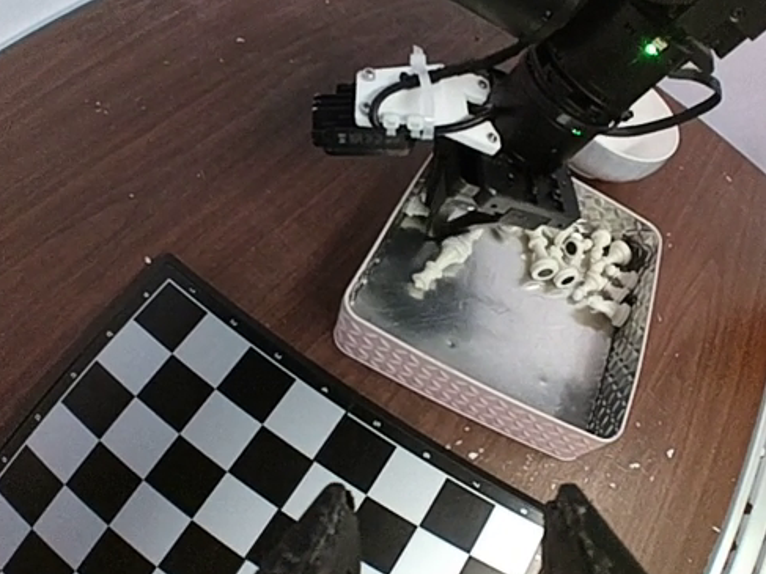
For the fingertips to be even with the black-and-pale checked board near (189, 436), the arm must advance 10.8 cm.
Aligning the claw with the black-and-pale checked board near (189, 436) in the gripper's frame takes 13.3 cm to the left and 10.3 cm down.
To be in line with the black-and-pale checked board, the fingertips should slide 13.3 cm to the left.
